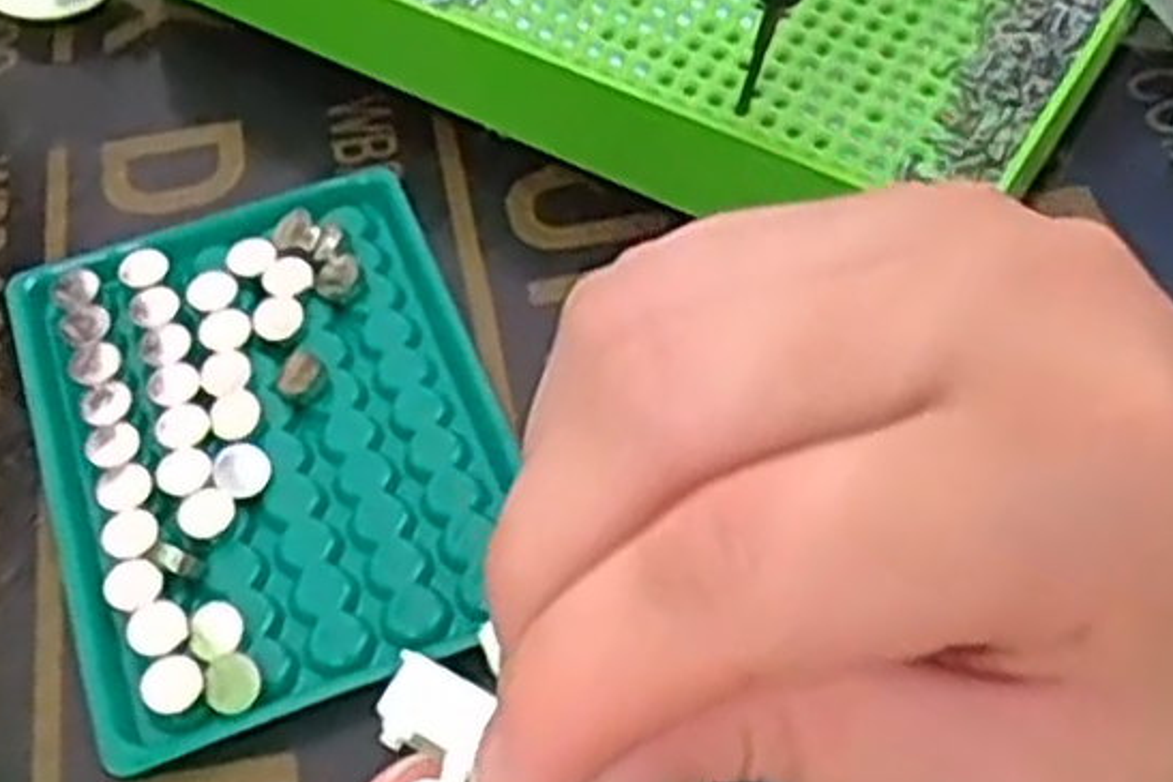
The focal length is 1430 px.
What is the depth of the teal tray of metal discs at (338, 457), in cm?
30.8
